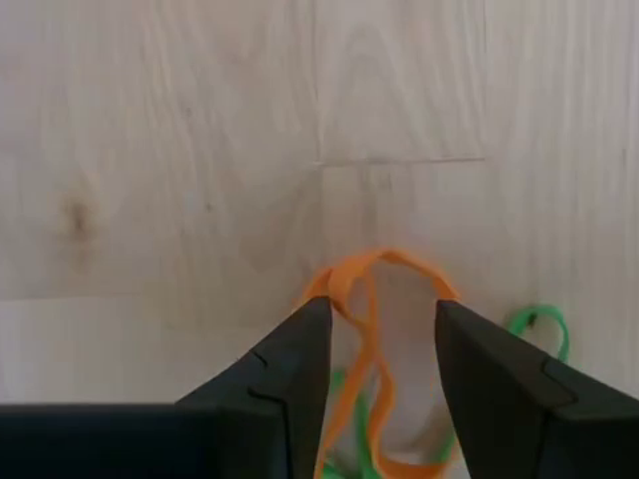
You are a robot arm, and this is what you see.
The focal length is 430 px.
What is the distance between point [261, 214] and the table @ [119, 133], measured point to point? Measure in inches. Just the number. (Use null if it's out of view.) 1.7
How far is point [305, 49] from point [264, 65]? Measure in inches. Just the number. 0.5
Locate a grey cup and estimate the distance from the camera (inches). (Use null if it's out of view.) null
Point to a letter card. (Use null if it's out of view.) null
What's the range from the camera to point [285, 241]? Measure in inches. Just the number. 4.7
